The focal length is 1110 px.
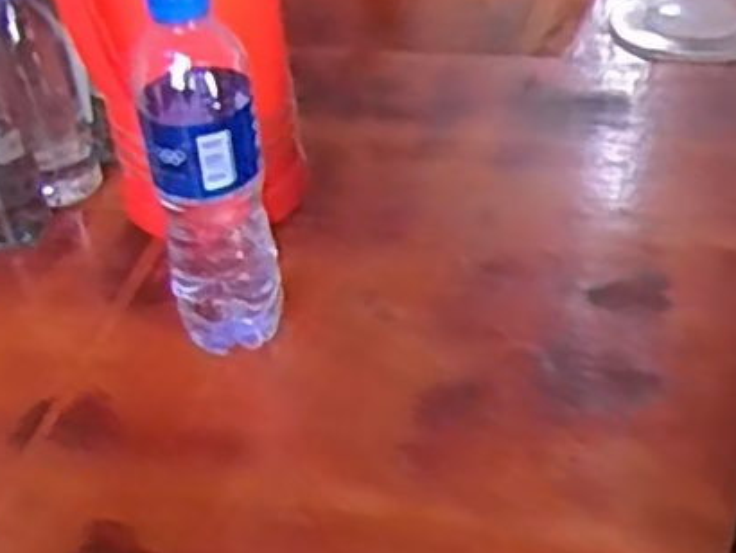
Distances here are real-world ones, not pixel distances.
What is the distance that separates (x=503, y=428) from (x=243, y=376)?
0.540 ft

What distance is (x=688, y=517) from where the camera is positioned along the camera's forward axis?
567 millimetres

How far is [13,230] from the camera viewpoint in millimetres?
823

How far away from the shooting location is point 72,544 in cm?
58.4

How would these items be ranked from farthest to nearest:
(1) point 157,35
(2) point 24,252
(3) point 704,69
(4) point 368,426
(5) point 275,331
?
(3) point 704,69 > (2) point 24,252 > (5) point 275,331 > (4) point 368,426 > (1) point 157,35

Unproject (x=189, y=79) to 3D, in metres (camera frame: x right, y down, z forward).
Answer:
(-0.096, -0.106, 0.592)

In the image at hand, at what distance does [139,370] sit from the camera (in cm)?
70.2

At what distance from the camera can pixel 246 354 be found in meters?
0.697

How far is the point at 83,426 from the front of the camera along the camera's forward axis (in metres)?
0.655

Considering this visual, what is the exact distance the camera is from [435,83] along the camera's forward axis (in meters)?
0.931

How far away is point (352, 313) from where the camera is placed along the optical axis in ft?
2.392

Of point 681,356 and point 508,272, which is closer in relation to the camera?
point 681,356

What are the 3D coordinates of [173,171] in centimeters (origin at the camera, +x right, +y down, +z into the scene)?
(-10.8, -5.8, 61.1)

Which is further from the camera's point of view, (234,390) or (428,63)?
(428,63)

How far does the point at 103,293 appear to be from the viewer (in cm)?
75.7

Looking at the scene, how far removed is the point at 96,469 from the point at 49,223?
0.807 ft

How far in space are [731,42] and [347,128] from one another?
346 mm

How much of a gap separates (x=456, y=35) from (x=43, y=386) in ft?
2.067

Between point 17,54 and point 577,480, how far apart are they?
475mm

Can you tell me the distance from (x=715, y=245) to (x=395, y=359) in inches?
8.78

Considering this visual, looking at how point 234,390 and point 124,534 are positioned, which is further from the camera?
point 234,390

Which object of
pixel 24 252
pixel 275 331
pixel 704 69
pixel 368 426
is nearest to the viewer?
pixel 368 426

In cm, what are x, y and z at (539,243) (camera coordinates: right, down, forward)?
(11.4, -2.2, 75.2)
